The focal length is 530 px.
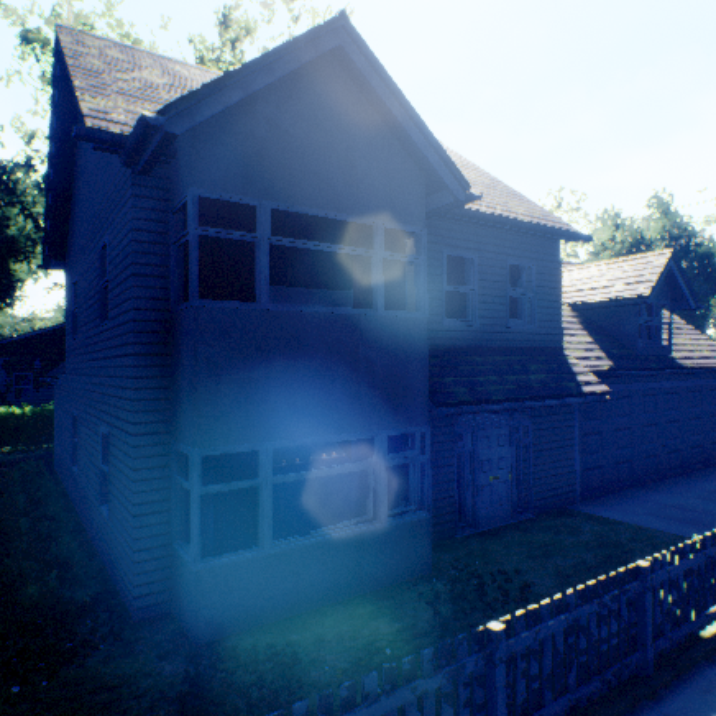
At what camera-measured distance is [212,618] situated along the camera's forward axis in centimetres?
711

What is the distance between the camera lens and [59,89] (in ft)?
40.8

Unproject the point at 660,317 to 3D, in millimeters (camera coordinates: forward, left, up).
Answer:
(16734, -9743, 1304)

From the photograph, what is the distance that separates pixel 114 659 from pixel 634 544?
9.38m

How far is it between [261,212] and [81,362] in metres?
7.85

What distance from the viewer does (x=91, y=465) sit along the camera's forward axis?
11430mm

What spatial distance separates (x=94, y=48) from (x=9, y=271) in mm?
30228

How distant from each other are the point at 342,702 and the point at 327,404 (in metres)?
4.66

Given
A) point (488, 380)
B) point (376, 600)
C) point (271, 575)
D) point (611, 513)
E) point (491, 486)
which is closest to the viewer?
point (271, 575)

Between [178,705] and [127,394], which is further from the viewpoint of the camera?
[127,394]

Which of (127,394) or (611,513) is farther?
(611,513)

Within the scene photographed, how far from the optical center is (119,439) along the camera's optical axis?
28.3ft

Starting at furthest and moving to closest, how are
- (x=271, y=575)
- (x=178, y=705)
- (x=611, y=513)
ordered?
1. (x=611, y=513)
2. (x=271, y=575)
3. (x=178, y=705)

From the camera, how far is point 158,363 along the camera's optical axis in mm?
7889

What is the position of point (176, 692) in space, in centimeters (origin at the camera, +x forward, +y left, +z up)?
(599, 204, -376)

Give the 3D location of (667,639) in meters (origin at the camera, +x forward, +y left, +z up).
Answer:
(6.35, -3.76, -3.41)

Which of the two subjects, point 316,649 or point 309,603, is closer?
point 316,649

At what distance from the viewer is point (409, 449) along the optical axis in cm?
1050

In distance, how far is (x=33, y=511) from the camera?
11227 millimetres

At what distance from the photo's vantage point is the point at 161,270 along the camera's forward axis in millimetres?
7941

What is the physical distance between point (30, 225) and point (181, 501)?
3151 centimetres

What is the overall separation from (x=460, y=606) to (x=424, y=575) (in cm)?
126

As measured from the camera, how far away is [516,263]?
1234 cm
